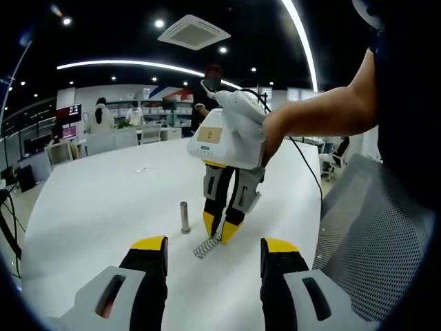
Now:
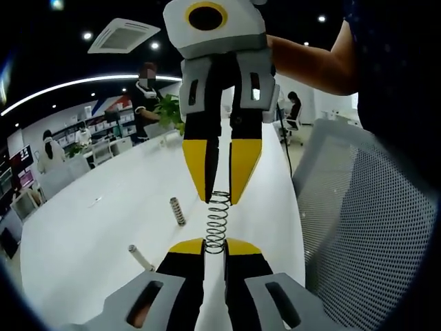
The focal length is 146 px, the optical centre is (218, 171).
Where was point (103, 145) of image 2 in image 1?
[153, 128]
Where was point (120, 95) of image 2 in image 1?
[181, 88]
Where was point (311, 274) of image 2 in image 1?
hidden
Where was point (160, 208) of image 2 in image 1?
hidden
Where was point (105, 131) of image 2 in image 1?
[158, 116]
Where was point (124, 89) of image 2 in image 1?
[185, 83]
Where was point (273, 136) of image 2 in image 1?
[315, 165]
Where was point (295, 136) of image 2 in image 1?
[336, 173]
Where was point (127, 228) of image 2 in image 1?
[172, 197]
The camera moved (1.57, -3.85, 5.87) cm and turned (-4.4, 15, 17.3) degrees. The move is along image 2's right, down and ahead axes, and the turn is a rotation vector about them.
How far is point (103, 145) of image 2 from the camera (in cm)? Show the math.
In image 1: (153, 128)
Lens distortion: too large to triangulate
Depth: about 220.7 cm
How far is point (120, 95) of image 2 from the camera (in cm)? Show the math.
In image 1: (181, 88)
Lens distortion: too large to triangulate
Depth: about 369.9 cm
